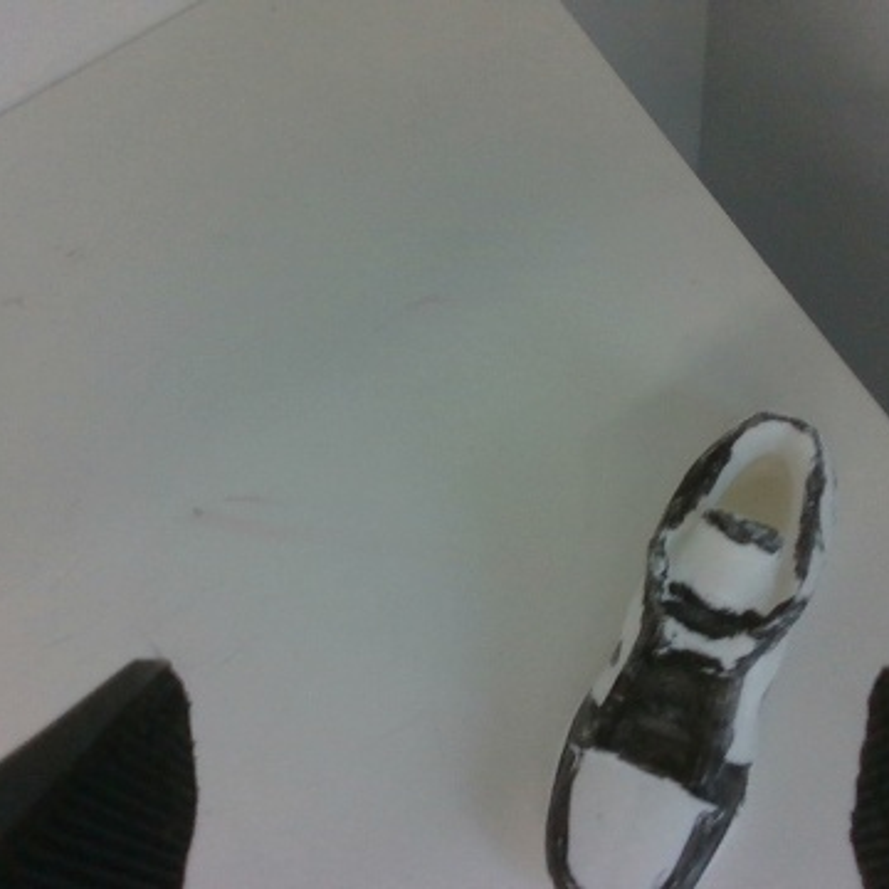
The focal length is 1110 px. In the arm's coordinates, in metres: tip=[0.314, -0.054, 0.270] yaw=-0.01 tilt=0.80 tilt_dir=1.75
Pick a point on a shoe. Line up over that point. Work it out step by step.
Shoe: pixel (705, 648)
Spot straight below the gripper: below the picture
Offset right in the picture ~ 0.024 m
Offset up in the picture ~ 0.063 m
Picture right, in the arm's axes = (cos(yaw), sin(yaw)) = (cos(-0.01), sin(-0.01)) = (1.000, -0.010)
Picture up, in the arm's axes = (-sin(yaw), cos(yaw)) = (0.010, 1.000)
Move = offset right * picture right + offset up * picture up = 0.024 * (1.000, -0.010) + 0.063 * (0.010, 1.000) = (0.025, 0.063) m
New position = tip + move = (0.314, -0.054) + (0.025, 0.063) = (0.339, 0.009) m
Distance to move = sqrt(0.025**2 + 0.063**2) = 0.068 m
Already lined up (within 0.02 m)? 0.068 >= 0.02, so no
